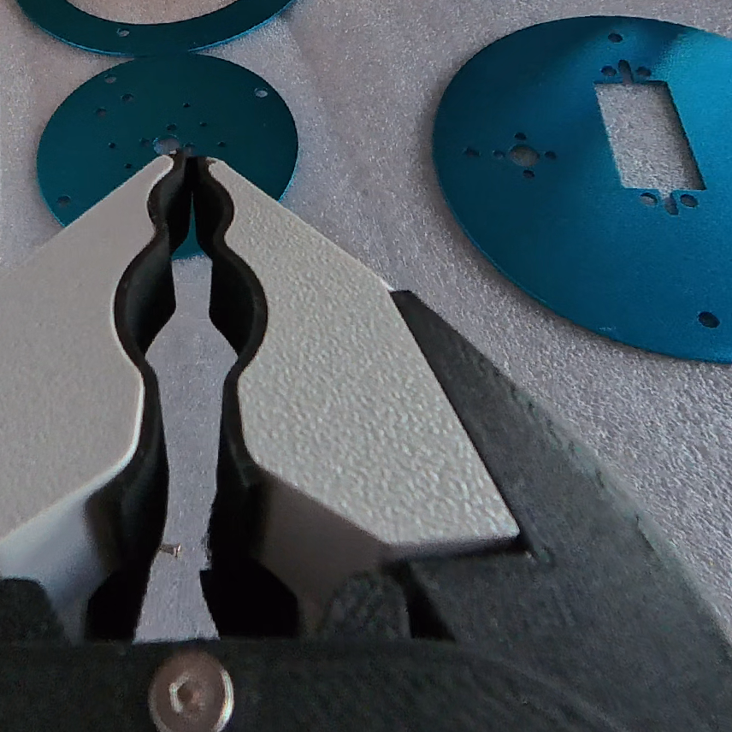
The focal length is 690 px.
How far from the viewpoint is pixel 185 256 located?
181 mm

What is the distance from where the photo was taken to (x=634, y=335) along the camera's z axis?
0.618 ft

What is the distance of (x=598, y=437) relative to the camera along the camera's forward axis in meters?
0.179

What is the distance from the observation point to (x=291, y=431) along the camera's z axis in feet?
0.258

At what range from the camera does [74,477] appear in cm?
6.9

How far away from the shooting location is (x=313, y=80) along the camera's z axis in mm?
212

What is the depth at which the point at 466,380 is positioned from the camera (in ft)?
0.291

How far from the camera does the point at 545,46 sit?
0.739 feet

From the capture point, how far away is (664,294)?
194mm
